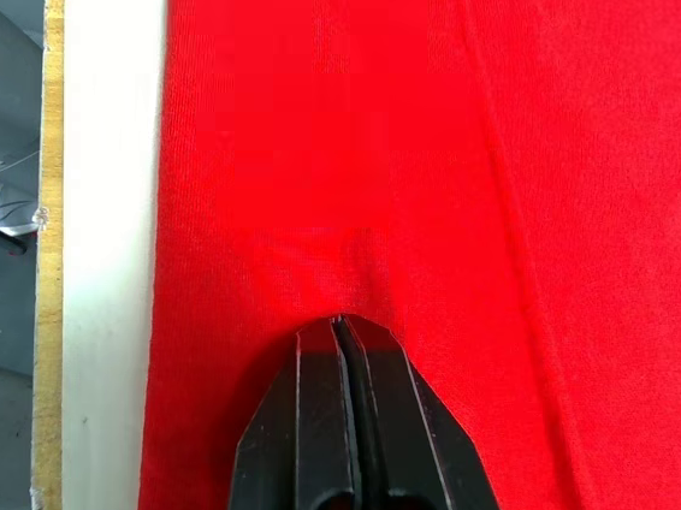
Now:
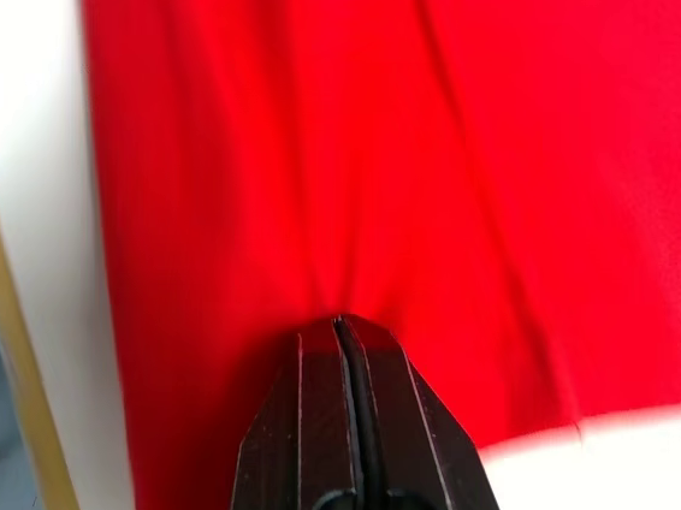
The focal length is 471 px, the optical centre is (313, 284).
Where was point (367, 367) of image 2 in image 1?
on the gripper
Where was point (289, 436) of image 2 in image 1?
on the gripper
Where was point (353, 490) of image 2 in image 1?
on the gripper
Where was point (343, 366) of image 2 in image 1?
on the gripper
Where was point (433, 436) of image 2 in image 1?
on the gripper
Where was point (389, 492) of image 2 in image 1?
on the gripper
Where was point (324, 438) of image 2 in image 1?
on the gripper
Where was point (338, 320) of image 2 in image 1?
on the gripper
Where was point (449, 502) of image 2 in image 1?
on the gripper
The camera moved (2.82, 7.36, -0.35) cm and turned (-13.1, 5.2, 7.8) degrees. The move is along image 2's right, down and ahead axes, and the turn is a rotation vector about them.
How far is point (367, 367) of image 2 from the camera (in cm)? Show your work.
Same point in image 1: it moves with the camera, so can't triangulate
Depth by eye ≈ 7.0 cm
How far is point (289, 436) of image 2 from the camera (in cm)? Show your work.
Same point in image 1: it moves with the camera, so can't triangulate
Depth by eye ≈ 6.3 cm
